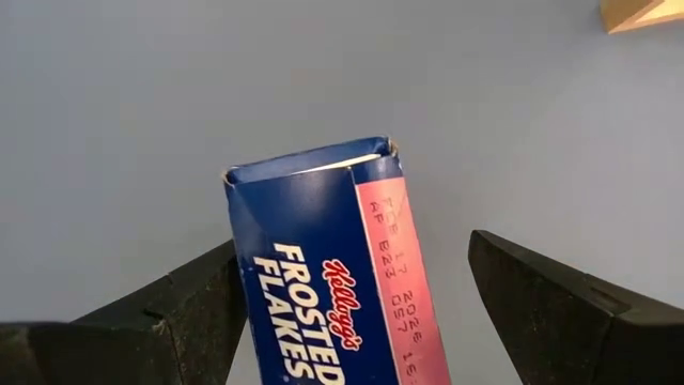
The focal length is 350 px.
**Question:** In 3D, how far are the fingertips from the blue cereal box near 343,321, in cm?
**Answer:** Roughly 3.9 cm

